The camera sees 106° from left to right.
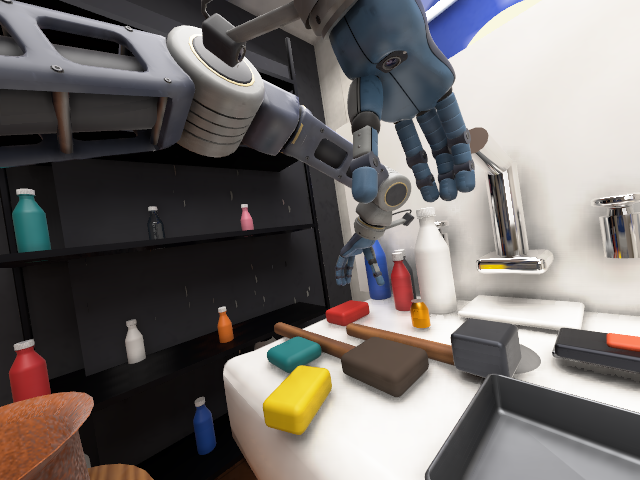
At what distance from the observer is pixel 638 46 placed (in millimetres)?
344

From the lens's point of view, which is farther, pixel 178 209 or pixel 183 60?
pixel 178 209

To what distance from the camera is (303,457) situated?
23.9 cm

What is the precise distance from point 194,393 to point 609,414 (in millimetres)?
1335

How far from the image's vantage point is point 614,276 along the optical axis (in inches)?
15.18

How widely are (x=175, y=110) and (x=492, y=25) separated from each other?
1.157 m

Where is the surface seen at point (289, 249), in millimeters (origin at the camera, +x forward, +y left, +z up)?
(1498, 187, -58)

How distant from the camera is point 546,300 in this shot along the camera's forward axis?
44.3cm

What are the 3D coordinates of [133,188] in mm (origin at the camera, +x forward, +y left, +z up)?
(1027, 786, 217)

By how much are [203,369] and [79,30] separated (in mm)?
1274

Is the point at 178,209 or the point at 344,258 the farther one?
the point at 178,209

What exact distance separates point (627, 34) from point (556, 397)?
0.513 meters

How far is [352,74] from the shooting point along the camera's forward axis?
16.2cm

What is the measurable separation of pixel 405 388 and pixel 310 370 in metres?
0.112

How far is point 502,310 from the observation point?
0.429 meters

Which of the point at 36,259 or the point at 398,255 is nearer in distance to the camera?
the point at 398,255

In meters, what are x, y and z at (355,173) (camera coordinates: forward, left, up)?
(0.149, -0.022, 0.041)

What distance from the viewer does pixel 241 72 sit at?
25.6cm

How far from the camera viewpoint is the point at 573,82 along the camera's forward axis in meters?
0.394

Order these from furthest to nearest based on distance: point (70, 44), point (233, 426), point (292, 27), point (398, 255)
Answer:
point (292, 27), point (70, 44), point (398, 255), point (233, 426)

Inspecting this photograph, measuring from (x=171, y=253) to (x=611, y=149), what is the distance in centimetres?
134.1

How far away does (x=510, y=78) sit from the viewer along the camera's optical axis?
45.1 centimetres

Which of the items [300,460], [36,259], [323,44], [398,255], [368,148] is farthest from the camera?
[323,44]
